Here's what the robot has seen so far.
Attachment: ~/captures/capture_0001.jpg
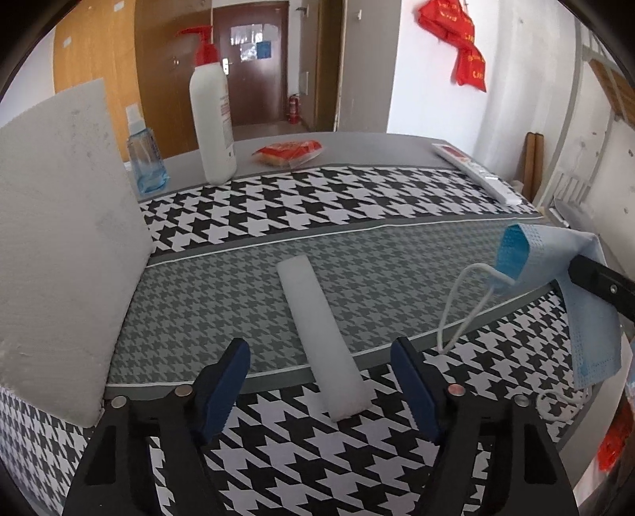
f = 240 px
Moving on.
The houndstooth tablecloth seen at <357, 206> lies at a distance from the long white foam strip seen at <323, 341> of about 14.8 cm.
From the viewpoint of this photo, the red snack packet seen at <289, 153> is 27.1 cm away.
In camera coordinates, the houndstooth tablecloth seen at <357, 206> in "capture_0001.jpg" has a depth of 22.9 cm.
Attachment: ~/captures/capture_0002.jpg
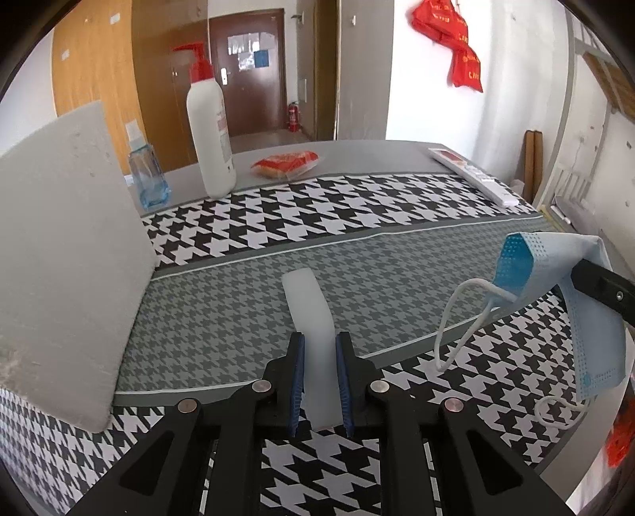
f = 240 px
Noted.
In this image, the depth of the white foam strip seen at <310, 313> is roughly 13.9 cm.
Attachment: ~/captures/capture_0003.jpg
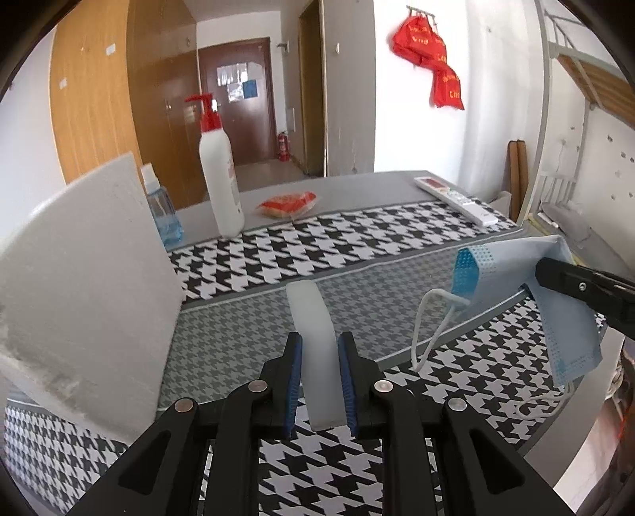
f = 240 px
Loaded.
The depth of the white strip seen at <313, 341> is 12.8 cm.
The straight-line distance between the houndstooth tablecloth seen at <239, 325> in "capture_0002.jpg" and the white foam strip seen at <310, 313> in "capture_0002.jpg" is 5.2 cm.
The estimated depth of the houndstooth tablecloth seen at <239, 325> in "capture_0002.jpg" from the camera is 15.4 cm.
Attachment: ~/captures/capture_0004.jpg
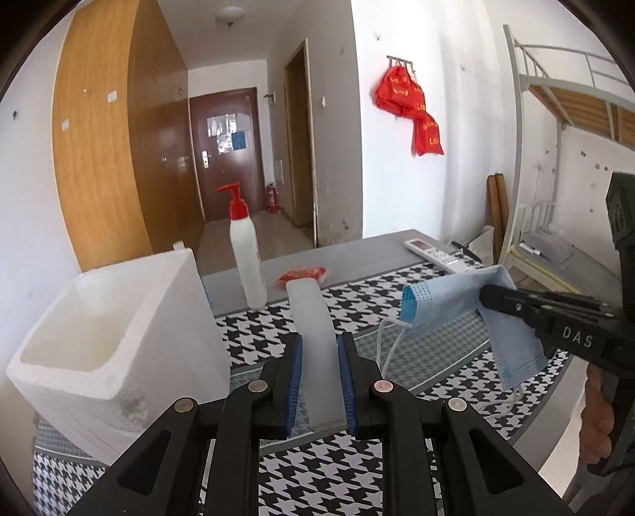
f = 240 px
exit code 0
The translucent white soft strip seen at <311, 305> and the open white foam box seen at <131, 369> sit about 10.9 cm from each other.
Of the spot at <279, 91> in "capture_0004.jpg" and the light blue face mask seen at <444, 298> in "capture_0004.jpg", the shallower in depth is the light blue face mask seen at <444, 298> in "capture_0004.jpg".
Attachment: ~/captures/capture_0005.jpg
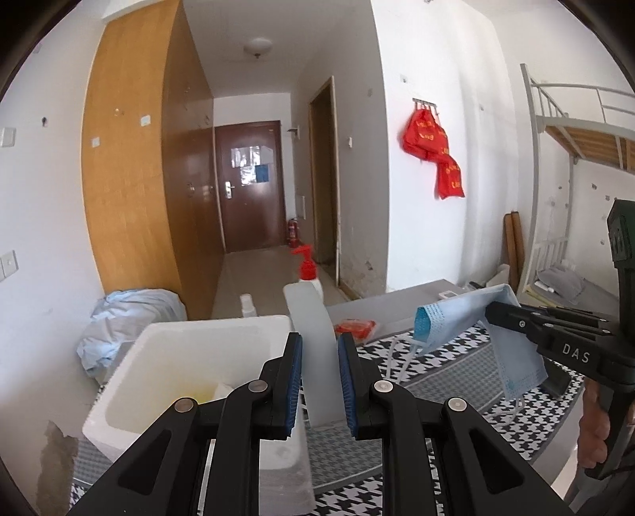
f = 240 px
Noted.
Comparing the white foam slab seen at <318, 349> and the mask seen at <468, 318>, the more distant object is the mask.
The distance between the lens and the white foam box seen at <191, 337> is 24.2 cm.
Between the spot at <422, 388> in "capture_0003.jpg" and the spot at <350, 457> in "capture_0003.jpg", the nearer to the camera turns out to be the spot at <350, 457> in "capture_0003.jpg".
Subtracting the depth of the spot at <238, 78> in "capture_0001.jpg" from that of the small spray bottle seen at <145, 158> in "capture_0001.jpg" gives -219.7 cm.
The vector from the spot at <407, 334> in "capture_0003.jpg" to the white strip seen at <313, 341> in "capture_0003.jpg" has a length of 10.3 cm.
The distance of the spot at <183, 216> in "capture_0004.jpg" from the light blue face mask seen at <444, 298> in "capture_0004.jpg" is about 250.2 cm.
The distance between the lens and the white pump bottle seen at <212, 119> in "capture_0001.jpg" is 19.9 cm.
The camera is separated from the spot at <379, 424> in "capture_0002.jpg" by 6.5 cm.
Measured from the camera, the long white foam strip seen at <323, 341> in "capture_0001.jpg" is 12.9 cm away.
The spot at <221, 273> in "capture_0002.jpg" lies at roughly 18.6 cm from the camera.
